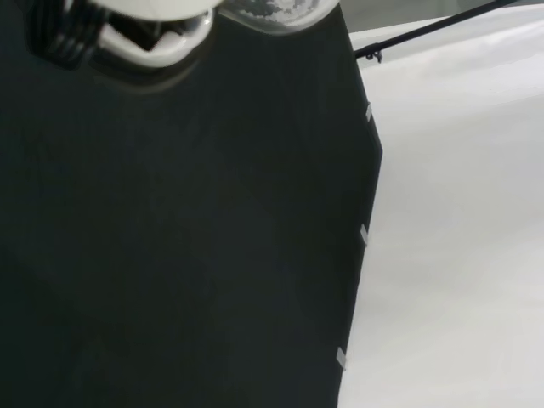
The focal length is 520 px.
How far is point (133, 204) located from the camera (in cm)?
41.9

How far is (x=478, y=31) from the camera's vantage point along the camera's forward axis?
131.6cm

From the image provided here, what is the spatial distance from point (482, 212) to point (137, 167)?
0.70 metres

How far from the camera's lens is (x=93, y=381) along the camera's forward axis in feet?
1.22

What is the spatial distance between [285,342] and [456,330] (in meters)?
0.31

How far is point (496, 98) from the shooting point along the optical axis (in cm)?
112.9

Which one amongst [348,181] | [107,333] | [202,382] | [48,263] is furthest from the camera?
[348,181]

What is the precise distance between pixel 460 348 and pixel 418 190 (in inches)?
13.56

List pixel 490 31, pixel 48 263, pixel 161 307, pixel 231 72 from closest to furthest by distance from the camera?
pixel 48 263 < pixel 161 307 < pixel 231 72 < pixel 490 31

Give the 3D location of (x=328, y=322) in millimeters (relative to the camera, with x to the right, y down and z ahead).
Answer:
(82, 178, 784)

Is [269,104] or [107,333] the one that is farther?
[269,104]

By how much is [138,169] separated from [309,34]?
47.2cm

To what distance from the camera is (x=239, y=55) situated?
1.953ft

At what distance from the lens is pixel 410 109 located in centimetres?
120.5

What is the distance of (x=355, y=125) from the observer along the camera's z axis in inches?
38.68

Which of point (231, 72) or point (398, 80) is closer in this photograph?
point (231, 72)

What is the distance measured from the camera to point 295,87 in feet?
2.42

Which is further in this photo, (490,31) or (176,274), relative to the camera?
(490,31)

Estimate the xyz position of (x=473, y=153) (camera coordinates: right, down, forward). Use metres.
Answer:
(0.397, -0.103, 1.042)

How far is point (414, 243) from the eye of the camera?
37.14 inches

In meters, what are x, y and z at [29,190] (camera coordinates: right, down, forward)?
(-0.156, -0.009, 0.334)

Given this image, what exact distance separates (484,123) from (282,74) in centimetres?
57.7

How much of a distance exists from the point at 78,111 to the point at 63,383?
0.19 m
